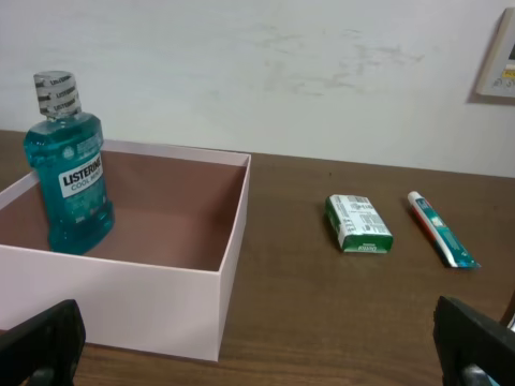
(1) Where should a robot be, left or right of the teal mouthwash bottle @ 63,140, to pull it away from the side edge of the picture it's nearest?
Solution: right
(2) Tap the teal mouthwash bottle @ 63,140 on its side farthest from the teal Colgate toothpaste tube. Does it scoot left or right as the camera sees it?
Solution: right
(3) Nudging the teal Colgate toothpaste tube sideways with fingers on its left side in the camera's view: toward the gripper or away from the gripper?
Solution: away from the gripper
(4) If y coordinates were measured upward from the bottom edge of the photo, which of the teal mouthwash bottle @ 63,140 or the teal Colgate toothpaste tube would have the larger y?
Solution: the teal mouthwash bottle
